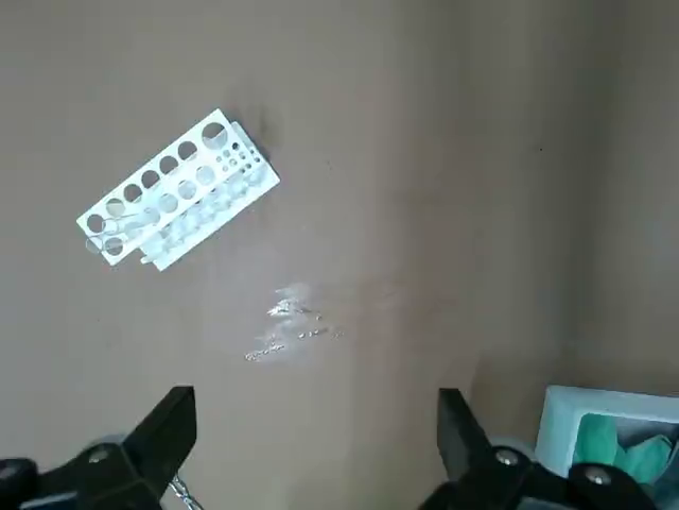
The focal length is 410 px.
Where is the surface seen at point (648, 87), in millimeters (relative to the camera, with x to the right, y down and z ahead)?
(415, -234, 551)

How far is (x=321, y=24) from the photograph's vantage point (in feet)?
1.77

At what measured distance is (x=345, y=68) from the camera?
1.798 ft

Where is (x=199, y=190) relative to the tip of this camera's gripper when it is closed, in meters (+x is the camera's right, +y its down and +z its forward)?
(-0.157, -0.133, 0.325)

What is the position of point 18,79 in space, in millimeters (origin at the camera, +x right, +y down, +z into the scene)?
(-436, -245, 552)

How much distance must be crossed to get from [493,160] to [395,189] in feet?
0.47

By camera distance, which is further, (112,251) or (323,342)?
(323,342)

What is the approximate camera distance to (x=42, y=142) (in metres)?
0.57

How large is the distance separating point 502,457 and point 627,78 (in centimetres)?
64.2

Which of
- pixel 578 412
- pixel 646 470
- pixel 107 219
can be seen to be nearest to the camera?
pixel 107 219

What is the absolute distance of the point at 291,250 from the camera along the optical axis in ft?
1.94

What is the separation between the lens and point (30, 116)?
1.837 ft

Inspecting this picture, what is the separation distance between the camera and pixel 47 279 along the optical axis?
0.60 metres

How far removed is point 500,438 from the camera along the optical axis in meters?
0.65

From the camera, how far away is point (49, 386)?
24.79 inches

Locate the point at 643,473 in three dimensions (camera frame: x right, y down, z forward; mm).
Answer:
(463, 325, 626)

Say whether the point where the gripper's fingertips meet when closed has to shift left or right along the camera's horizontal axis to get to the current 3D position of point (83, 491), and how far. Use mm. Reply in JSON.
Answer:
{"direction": "left", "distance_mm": 44}

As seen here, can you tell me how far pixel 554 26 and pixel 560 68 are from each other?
0.178 feet

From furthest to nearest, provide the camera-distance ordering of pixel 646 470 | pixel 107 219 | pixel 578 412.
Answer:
pixel 646 470 → pixel 578 412 → pixel 107 219

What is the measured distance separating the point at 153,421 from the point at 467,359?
572mm

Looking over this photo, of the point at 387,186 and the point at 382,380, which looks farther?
the point at 382,380

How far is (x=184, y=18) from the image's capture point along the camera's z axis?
1.764ft

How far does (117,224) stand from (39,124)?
0.22 metres

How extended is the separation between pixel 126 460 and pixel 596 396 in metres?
0.69

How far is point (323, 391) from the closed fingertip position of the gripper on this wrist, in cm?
49.8

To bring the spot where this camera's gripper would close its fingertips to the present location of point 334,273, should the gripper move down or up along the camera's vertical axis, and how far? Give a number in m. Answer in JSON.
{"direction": "up", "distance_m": 0.032}

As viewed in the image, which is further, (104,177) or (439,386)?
(439,386)
